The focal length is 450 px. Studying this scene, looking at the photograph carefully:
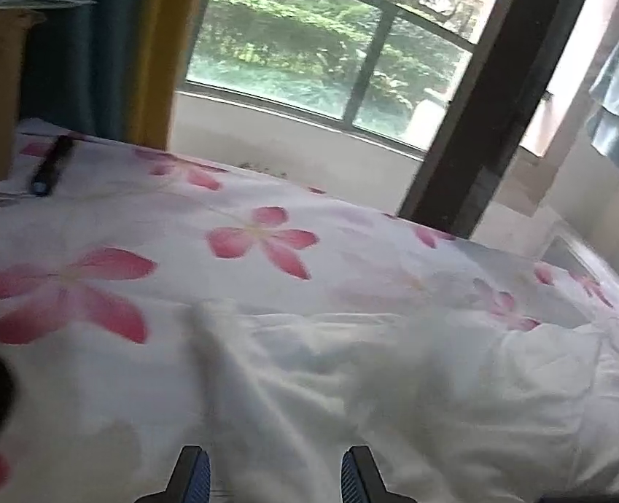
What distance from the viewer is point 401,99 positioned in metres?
1.98

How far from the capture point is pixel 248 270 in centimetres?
30.1

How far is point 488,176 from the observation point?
1.886 ft

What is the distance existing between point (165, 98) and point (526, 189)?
2133mm

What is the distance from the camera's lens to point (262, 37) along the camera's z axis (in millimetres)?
1709

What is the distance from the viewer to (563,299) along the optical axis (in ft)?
1.70

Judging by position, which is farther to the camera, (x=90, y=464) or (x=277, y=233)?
(x=277, y=233)

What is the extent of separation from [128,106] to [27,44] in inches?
4.60

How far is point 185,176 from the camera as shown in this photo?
394 millimetres

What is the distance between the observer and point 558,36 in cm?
47.7

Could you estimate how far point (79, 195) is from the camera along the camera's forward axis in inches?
11.99

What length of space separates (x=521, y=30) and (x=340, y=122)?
1545 millimetres

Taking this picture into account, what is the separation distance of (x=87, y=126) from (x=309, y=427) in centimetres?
34.5

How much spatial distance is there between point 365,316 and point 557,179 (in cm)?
222.8

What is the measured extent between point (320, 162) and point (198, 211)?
1.63 metres

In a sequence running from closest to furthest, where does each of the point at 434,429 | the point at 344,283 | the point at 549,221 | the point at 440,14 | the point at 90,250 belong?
the point at 434,429, the point at 90,250, the point at 344,283, the point at 440,14, the point at 549,221

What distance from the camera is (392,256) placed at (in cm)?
41.2

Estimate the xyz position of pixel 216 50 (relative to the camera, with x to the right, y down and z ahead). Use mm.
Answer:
(-356, -841, 1702)

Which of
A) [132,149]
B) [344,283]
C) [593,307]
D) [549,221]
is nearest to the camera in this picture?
[344,283]

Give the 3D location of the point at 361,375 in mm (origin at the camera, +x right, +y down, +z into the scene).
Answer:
(30, 68, 244)

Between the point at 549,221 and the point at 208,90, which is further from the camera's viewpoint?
the point at 549,221

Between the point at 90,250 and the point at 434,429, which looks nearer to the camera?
the point at 434,429

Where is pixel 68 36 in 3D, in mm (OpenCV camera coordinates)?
(-194, -193, 311)
